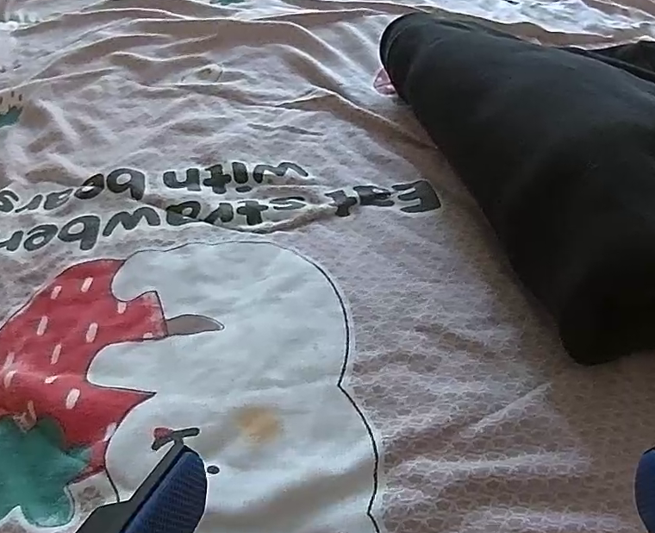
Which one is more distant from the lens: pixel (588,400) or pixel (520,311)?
pixel (520,311)
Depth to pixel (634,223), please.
14.1 cm
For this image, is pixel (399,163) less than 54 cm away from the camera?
yes
